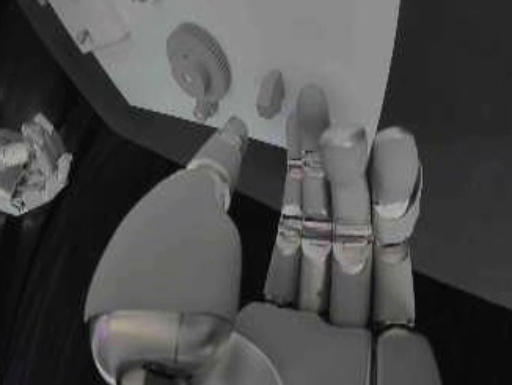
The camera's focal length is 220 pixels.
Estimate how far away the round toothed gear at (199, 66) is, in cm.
15.5
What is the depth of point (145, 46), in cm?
18.3
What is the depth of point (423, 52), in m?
0.087
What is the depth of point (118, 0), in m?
0.143
